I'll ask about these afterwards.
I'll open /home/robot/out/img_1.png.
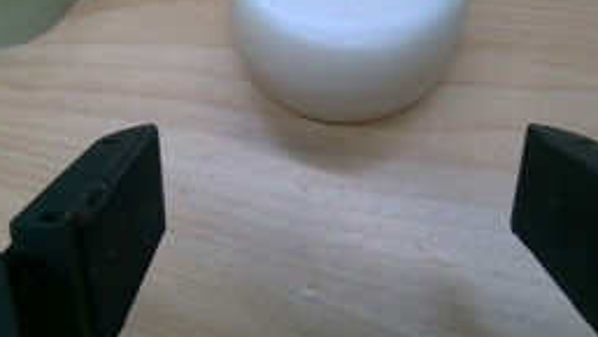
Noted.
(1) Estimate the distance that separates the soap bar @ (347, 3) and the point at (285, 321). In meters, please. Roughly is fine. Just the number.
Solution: 0.08
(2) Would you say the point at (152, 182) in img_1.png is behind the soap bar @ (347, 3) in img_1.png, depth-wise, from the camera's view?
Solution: nope
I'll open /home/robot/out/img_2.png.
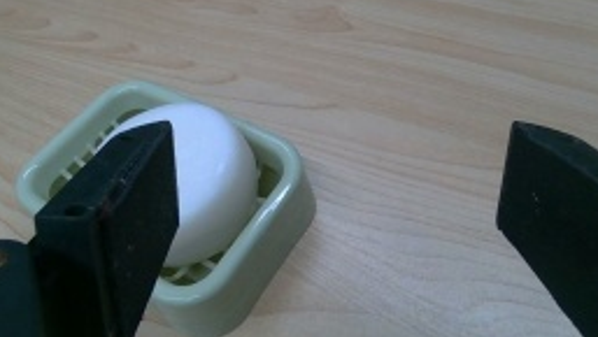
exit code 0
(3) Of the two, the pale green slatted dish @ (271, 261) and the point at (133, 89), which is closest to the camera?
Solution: pale green slatted dish @ (271, 261)
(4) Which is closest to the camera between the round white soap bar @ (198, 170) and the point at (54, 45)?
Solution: round white soap bar @ (198, 170)
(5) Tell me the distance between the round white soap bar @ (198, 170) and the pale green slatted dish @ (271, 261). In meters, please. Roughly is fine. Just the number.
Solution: 0.05
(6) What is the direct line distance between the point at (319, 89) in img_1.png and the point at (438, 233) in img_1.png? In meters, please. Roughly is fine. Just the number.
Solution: 0.05
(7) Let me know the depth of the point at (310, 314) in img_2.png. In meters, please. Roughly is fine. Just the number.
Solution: 0.21
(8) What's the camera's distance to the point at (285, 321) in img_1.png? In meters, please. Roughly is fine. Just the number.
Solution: 0.12
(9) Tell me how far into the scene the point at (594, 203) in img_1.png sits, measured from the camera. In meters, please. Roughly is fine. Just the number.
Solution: 0.08
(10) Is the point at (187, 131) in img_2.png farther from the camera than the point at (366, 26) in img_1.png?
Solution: yep
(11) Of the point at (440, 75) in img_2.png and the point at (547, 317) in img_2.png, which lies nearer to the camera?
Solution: point at (547, 317) in img_2.png
